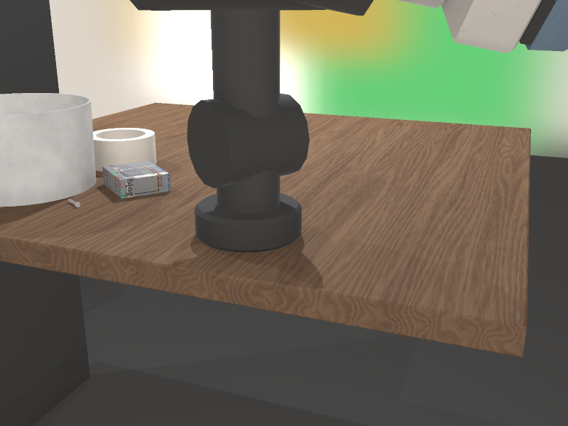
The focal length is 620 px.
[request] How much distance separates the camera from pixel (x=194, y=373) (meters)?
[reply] 2.019 metres
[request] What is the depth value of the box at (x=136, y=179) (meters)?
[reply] 0.819 metres
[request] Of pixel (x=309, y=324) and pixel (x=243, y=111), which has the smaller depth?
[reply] Pixel (x=243, y=111)
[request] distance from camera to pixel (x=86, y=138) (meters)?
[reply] 0.837 metres
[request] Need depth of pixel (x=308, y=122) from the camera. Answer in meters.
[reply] 1.345 metres
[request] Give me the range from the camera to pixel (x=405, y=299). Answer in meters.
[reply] 0.543 metres
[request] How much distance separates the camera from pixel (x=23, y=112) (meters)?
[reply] 0.933 metres
